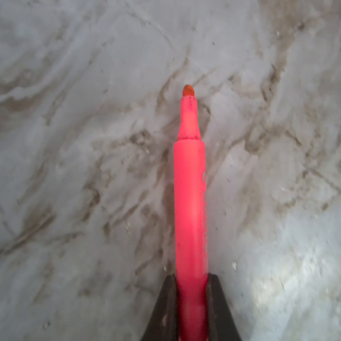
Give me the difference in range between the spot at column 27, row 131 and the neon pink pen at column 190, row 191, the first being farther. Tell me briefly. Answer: By about 1.2 inches.
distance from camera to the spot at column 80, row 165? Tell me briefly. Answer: Close to 4.4 inches.
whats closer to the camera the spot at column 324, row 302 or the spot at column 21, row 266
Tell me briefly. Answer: The spot at column 324, row 302 is closer.
